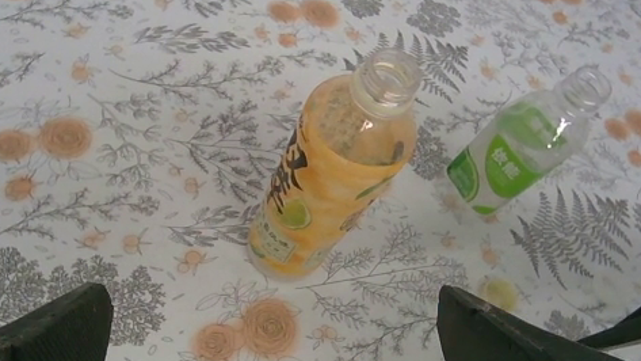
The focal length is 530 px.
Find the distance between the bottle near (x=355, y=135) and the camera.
258 mm.
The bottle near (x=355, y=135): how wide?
58 mm.
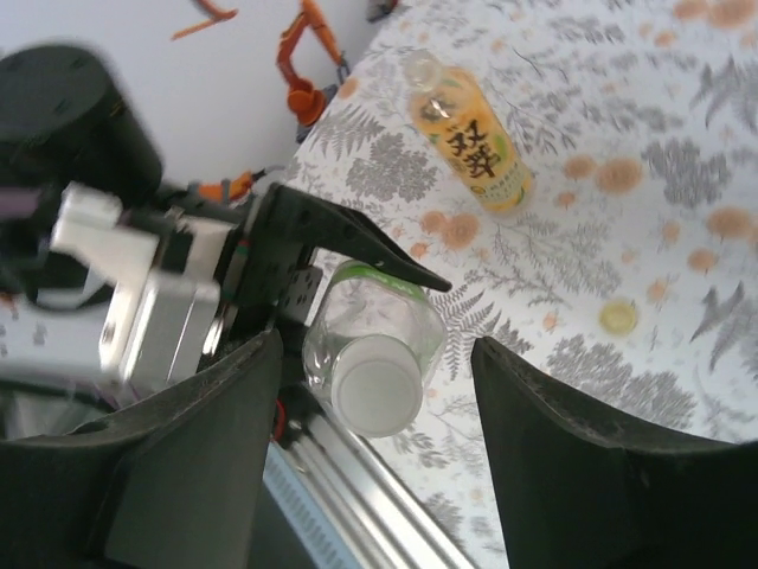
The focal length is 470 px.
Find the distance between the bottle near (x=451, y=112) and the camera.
380 mm.
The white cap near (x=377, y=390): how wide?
31 mm.
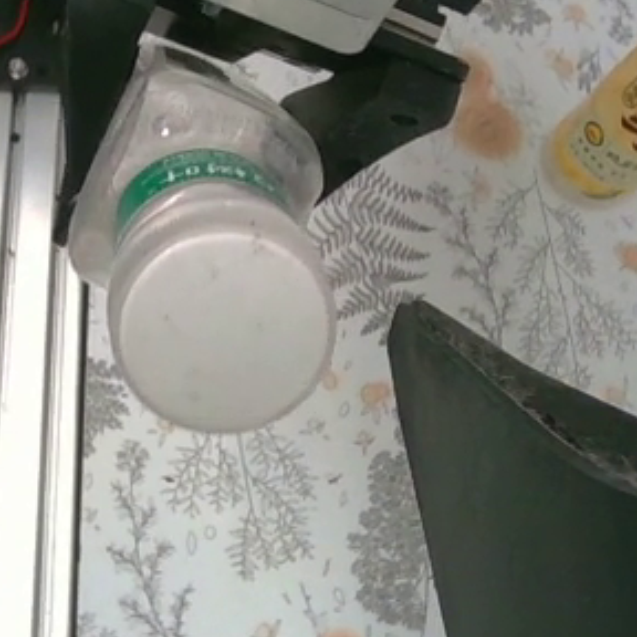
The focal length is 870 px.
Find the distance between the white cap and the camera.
146 mm.
